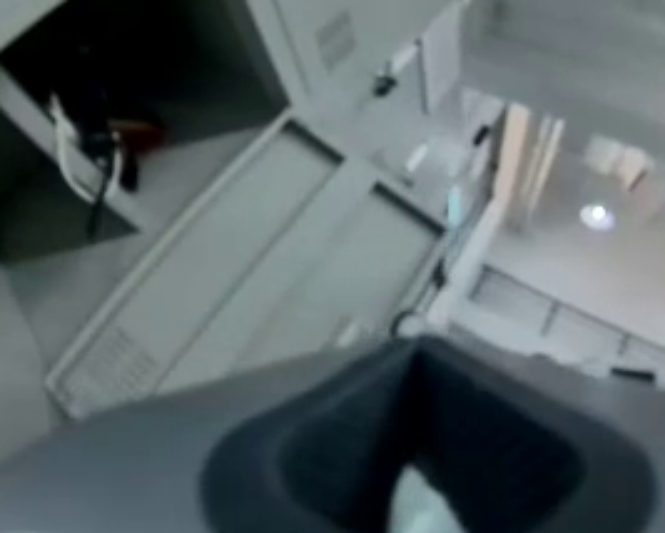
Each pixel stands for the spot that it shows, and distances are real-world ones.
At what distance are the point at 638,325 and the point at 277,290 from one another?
531.8cm

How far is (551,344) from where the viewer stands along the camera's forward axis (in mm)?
4705

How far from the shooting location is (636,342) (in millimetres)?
4230

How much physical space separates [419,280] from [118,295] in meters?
0.317

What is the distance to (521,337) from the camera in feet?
15.990

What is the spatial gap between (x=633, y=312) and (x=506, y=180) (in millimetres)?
2521

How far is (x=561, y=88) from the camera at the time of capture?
1.447m

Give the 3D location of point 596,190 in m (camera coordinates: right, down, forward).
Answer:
(3.589, -0.866, 4.289)

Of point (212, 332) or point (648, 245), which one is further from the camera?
point (648, 245)

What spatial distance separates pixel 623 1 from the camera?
40.09 inches

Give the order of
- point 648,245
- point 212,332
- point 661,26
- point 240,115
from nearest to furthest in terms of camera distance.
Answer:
point 212,332 → point 240,115 → point 661,26 → point 648,245

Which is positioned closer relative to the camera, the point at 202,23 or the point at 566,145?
the point at 202,23

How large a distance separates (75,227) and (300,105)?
0.339m

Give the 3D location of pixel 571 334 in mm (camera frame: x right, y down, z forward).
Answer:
(3152, 1103, 4607)

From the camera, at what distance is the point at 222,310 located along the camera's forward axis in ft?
1.294

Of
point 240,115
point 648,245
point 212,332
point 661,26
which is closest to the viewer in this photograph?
point 212,332

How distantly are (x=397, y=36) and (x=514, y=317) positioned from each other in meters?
5.182

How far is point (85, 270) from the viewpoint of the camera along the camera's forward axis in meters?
0.445

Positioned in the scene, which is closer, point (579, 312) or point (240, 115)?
point (240, 115)

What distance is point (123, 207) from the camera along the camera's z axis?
410 mm

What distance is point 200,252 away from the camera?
1.346 ft

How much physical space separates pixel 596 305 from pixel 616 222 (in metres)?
1.230

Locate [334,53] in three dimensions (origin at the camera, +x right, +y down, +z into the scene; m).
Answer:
(-0.005, -0.267, 0.428)
